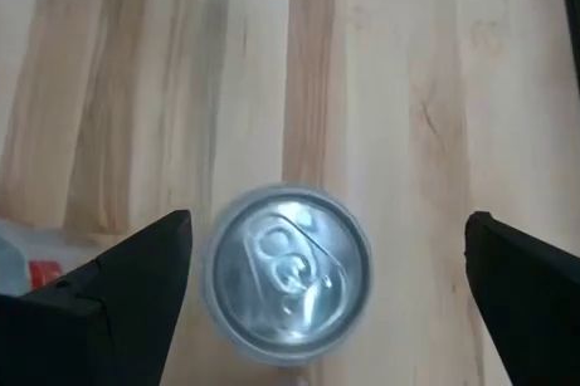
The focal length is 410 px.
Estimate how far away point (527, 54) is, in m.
0.30
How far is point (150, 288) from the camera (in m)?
0.08
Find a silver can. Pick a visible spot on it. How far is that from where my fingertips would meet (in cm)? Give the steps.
Where the fingertips would meet: pixel (331, 230), depth ≈ 10.9 cm
Silver can: pixel (290, 255), depth ≈ 12.4 cm
Ahead = object depth - fingertip depth = 12.4 - 10.9 = 1.5 cm
Right of the fingertips ≈ -1.1 cm
Down from the fingertips ≈ 1.0 cm
Distance = √(ahead² + right² + down²) = √(1.5² + (-1.1)² + 1.0²) = 2.1 cm
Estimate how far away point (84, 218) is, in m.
0.24
